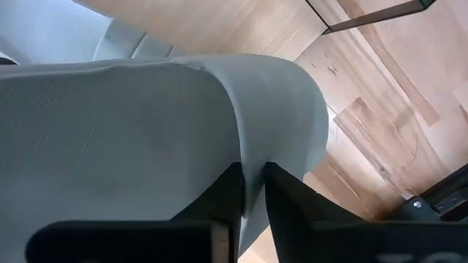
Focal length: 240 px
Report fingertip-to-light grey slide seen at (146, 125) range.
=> My estimate: 6.8 cm.
